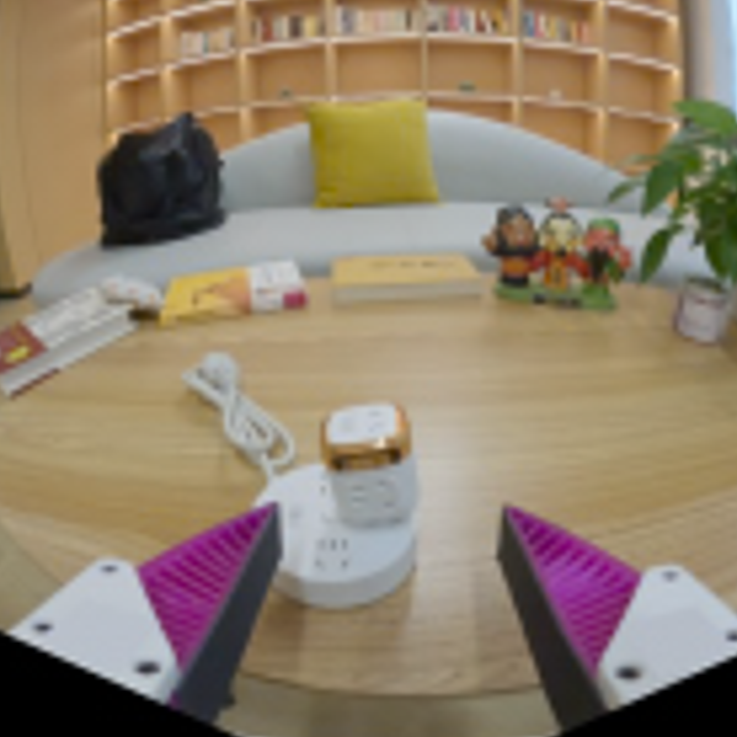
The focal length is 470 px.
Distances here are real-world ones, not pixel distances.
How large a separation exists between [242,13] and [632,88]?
257.2cm

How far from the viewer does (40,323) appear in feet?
1.681

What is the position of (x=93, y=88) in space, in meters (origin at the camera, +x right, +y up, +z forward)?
(-1.862, 1.786, 2.243)

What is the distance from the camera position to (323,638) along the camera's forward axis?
22.5cm

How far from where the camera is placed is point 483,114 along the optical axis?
98.34 inches

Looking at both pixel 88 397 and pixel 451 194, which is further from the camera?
pixel 451 194

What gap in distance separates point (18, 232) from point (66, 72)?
1046mm

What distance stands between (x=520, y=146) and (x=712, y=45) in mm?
2077

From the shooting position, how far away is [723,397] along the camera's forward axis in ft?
1.250

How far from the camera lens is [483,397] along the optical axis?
41.8 cm

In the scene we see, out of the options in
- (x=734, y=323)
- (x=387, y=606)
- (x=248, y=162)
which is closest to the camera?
(x=387, y=606)

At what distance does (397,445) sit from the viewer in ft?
0.746

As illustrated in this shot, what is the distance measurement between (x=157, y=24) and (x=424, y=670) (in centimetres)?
344.0

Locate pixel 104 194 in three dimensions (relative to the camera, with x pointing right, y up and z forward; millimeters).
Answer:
(-724, 451, 1052)

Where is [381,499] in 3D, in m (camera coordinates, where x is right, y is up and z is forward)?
(0.006, -0.069, 0.241)

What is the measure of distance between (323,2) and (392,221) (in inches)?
82.87

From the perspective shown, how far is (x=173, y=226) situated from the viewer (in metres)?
1.127

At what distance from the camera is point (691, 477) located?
0.981ft

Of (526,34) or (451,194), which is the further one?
(526,34)

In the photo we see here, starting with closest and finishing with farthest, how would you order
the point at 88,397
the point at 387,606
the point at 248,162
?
the point at 387,606, the point at 88,397, the point at 248,162

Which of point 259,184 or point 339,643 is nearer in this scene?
point 339,643

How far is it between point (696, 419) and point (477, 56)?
280.1 centimetres

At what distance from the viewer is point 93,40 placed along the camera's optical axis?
2.049 m
